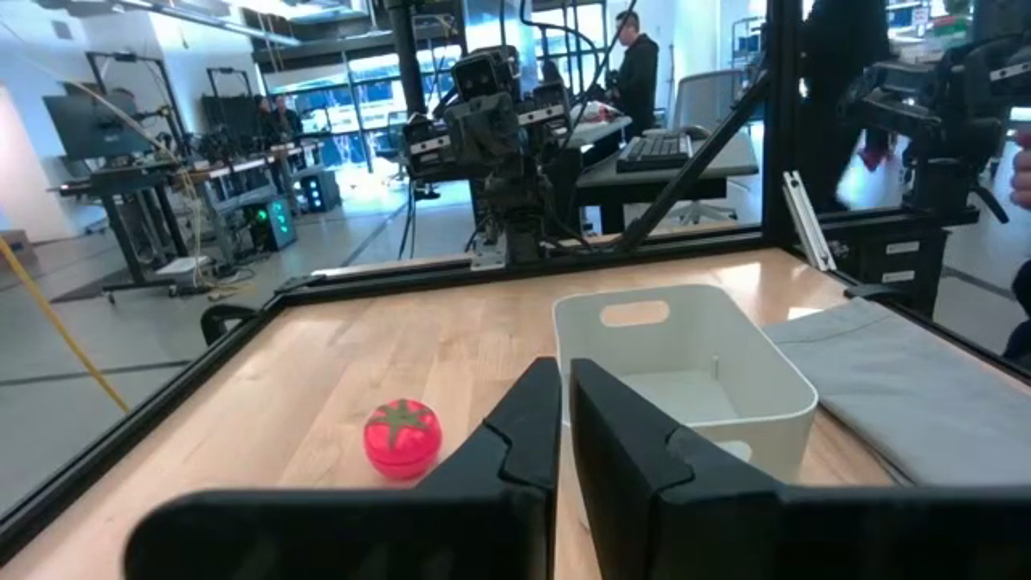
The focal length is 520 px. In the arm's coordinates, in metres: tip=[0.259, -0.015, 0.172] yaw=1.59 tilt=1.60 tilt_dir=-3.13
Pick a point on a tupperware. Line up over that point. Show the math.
Tupperware: pixel (683, 371)
Spot straight below the gripper: below the picture
Error right in the picture: about 0.112 m
Error up in the picture: about 0.310 m
Picture right, in the arm's axes = (cos(yaw), sin(yaw)) = (cos(1.59), sin(1.59)) = (-0.019, 1.000)
Picture up, in the arm's axes = (-sin(yaw), cos(yaw)) = (-1.000, -0.019)
Move = error right * picture right + error up * picture up = 0.112 * (-0.019, 1.000) + 0.310 * (-1.000, -0.019) = (-0.312, 0.106) m
New position = tip + move = (0.259, -0.015) + (-0.312, 0.106) = (-0.053, 0.091) m
Length of the move = sqrt((-0.312)^2 + 0.106^2) = 0.330 m
Already lined up (within 0.02 m)? 0.330 >= 0.02, so no
